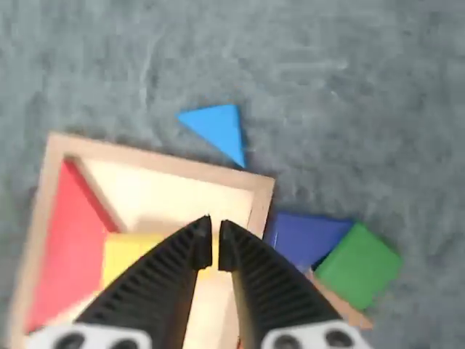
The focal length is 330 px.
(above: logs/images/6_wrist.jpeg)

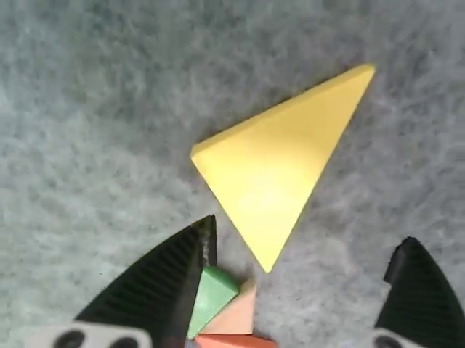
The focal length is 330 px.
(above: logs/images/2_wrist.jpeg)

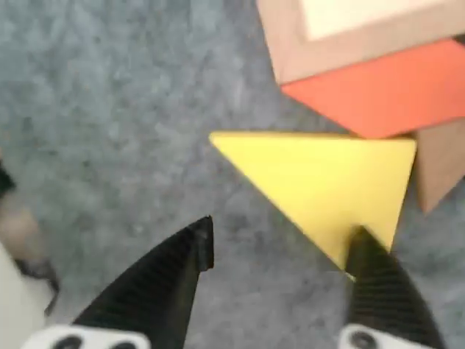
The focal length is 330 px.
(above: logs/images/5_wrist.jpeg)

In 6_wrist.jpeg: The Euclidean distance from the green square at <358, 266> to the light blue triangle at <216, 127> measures 10.5 cm.
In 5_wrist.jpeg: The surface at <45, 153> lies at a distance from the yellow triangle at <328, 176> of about 10.3 cm.
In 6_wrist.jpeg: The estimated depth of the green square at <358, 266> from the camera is 17.3 cm.
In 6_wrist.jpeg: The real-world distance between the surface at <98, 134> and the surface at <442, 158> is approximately 19.3 cm.
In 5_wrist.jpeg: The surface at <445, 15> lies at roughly 9.2 cm from the camera.
